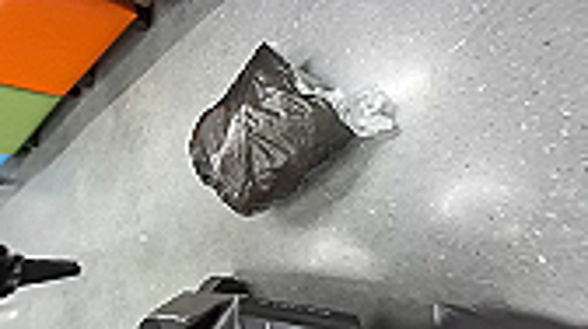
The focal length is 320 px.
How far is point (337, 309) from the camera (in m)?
0.698
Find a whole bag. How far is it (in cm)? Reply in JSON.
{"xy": [264, 141], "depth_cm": 59.1}
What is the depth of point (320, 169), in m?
0.747
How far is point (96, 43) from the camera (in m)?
1.136
